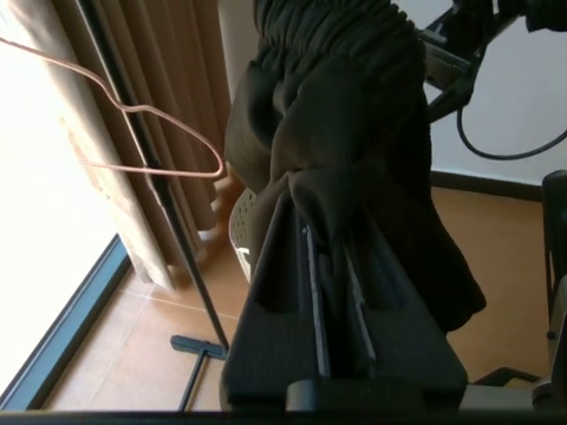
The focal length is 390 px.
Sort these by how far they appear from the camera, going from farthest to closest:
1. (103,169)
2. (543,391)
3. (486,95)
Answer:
(486,95) → (103,169) → (543,391)

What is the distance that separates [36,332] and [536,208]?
6.309ft

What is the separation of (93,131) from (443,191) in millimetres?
1360

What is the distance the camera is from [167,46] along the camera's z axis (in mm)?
1084

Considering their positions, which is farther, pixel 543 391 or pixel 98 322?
pixel 98 322

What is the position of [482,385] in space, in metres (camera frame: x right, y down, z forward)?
(0.489, 0.426, 0.924)

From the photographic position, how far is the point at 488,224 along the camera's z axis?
4.944 ft

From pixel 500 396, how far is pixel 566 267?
552mm

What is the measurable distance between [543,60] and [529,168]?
0.437 m

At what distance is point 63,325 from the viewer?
1291 mm

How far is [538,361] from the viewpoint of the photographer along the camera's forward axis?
114.2cm

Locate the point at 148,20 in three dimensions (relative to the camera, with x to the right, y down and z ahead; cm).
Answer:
(-34.3, -48.8, 97.7)

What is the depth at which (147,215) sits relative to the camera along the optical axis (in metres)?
1.172

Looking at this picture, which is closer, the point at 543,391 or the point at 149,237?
the point at 543,391

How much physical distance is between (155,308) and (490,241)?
4.171 feet

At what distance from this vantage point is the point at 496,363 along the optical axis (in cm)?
115.0

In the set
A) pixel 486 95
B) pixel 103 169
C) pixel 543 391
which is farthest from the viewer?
pixel 486 95

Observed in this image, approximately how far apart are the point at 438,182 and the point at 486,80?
18.55 inches

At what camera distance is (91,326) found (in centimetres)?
132.7

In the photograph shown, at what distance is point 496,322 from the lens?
123.3 centimetres

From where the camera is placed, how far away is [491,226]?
1.501 metres

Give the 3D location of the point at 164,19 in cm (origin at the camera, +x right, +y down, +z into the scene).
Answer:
(-32.3, -52.8, 104.9)

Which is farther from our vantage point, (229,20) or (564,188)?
(229,20)
